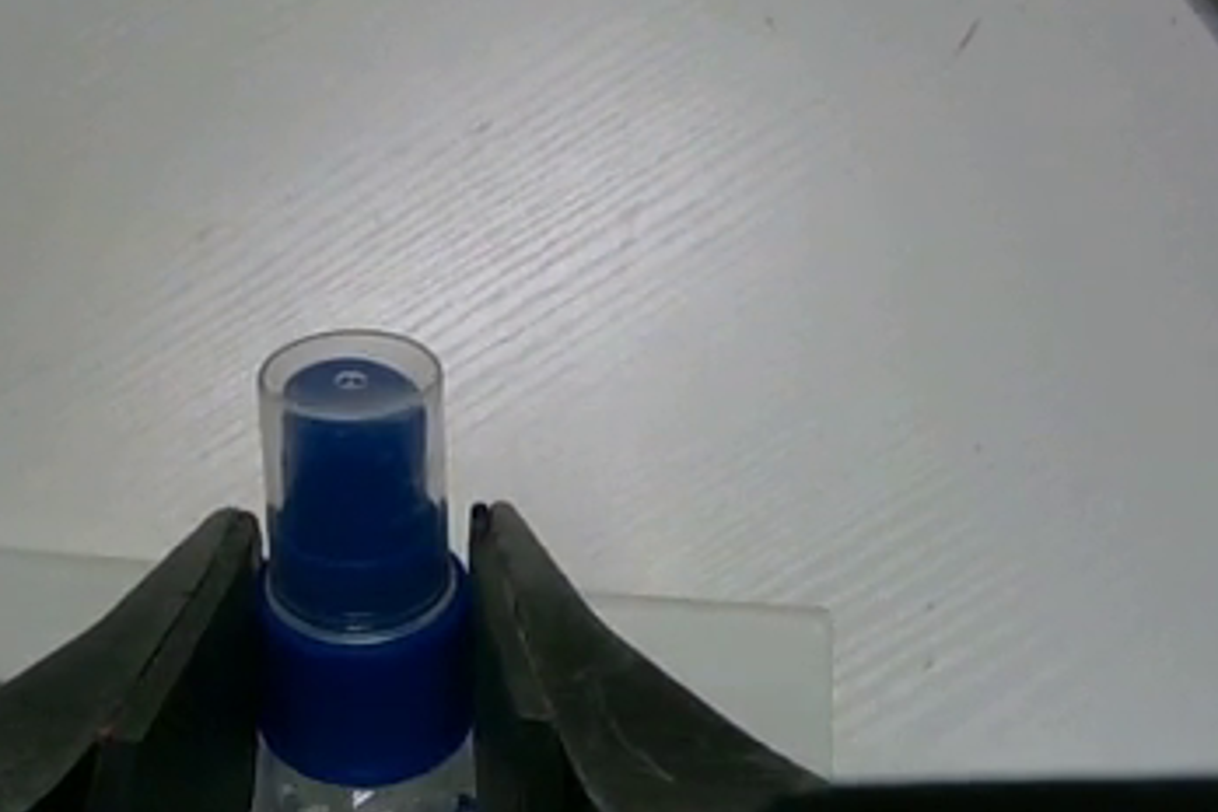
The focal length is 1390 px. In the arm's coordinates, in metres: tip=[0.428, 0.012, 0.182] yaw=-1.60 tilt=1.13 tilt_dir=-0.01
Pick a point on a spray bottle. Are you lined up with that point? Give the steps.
Spray bottle: at (358, 544)
Spot straight below the gripper: (368, 538)
Offset right in the image ≈ 0.001 m
Offset up in the image ≈ -0.003 m
Image right, in the arm's axes = (cos(yaw), sin(yaw)) = (cos(-1.60), sin(-1.60)) = (-0.029, -1.000)
Image up, in the arm's axes = (-sin(yaw), cos(yaw)) = (1.000, -0.029)
Move = offset right × image right + offset up × image up = 0.001 × (-0.029, -1.000) + (-0.003) × (1.000, -0.029) = (-0.003, -0.001) m
New position = tip + move = (0.428, 0.012) + (-0.003, -0.001) = (0.425, 0.011) m
Length of the move = √((-0.003)² + (-0.001)²) = 0.003 m
Lined up (within 0.02 m)? 0.003 < 0.02, so yes
